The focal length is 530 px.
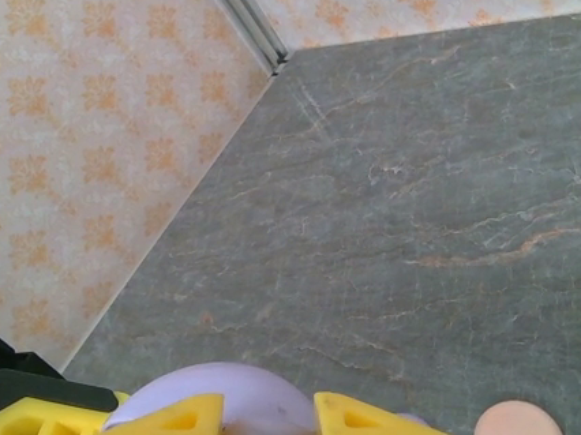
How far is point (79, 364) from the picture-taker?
0.619 meters

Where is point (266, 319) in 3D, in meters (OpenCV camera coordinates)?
(-0.023, 0.097, 0.506)

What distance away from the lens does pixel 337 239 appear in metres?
0.521

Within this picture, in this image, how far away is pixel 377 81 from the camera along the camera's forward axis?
2.148ft

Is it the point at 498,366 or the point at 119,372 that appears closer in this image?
the point at 498,366

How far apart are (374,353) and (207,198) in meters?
0.351

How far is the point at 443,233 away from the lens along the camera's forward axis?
1.501ft

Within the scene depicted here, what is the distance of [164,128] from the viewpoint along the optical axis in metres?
0.781

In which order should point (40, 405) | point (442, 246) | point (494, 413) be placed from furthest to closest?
point (442, 246)
point (494, 413)
point (40, 405)

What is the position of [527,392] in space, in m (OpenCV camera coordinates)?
(0.151, 0.112, 0.345)

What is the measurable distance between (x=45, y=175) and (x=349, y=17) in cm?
46.3

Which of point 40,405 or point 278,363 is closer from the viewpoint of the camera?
point 40,405

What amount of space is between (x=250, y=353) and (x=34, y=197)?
0.369m

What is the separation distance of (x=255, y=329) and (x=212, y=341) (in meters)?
0.052

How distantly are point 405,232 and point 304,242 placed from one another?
10.9cm

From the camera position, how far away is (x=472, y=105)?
0.538 metres

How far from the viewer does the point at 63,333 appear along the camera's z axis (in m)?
0.710

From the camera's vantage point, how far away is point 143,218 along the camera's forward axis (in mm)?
775

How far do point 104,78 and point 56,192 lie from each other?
0.166 meters

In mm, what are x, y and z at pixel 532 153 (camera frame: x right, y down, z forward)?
(207, -55, 462)

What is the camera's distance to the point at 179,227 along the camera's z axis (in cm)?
69.0

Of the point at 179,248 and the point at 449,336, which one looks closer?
the point at 449,336

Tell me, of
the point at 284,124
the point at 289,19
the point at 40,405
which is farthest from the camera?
the point at 289,19
